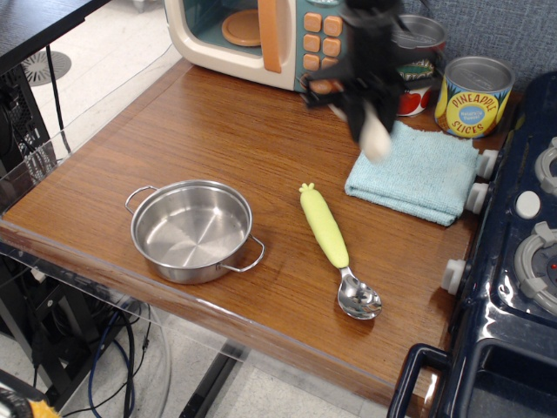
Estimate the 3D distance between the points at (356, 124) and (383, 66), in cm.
5.1
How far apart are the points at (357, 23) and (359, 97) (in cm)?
6.3
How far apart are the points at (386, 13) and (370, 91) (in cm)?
6.5
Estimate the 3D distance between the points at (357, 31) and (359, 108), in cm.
6.2
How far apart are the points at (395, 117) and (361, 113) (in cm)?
2.9
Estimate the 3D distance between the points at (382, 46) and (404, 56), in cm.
3.4
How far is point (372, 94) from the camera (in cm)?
40.5
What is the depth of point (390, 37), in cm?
36.4
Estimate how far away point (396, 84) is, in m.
0.40
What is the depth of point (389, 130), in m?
0.42
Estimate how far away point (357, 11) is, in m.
0.35
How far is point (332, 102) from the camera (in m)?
0.41
